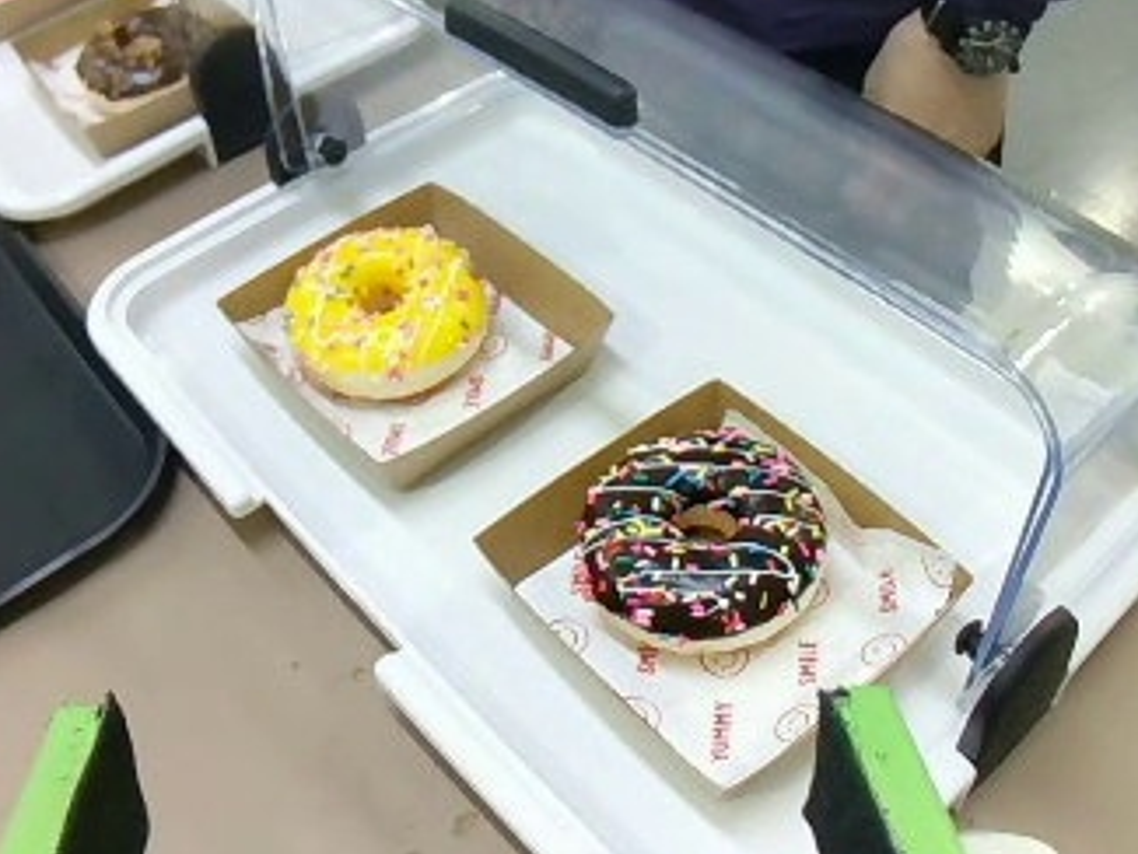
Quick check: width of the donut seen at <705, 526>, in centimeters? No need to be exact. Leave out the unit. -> 9
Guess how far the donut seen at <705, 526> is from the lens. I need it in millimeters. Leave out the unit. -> 459
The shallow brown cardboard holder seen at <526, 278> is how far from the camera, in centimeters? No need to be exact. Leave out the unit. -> 60
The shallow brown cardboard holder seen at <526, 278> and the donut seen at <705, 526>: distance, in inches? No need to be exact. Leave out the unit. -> 7
